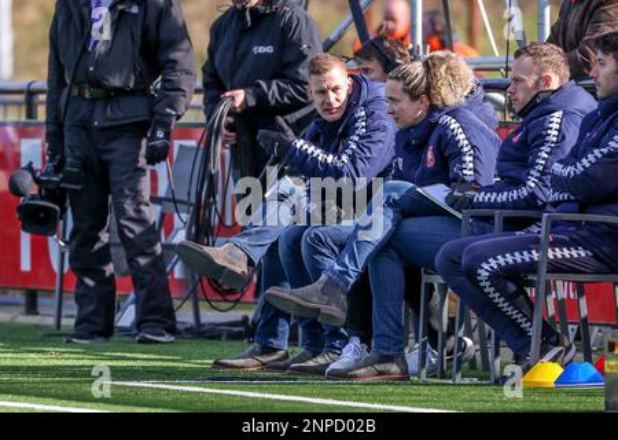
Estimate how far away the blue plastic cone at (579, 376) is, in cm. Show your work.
Opposite edges: (554, 382), (604, 380)
Real size ≈ 20.5 cm
Size in the image = sqrt((604 - 554)^2 + (382 - 380)^2) = 50 px
Focal length ≈ 3560 px
Depth = focal length * real size / size in the image = 3560 * 20.5 / 50 = 1459.6 cm
